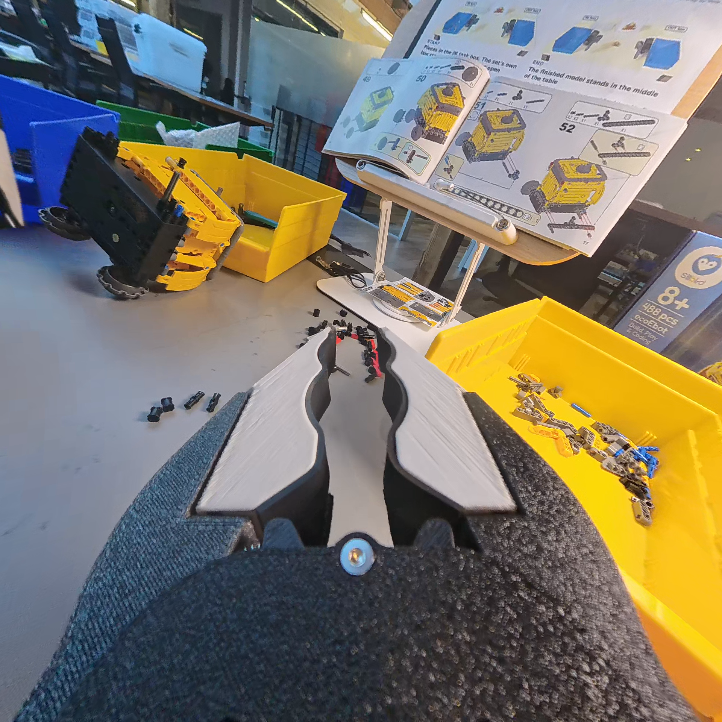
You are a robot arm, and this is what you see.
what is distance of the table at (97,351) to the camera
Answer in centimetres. Around 23.3 cm.
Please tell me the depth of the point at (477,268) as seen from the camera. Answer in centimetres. Around 359.5 cm.
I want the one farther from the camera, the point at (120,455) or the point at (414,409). The point at (120,455).
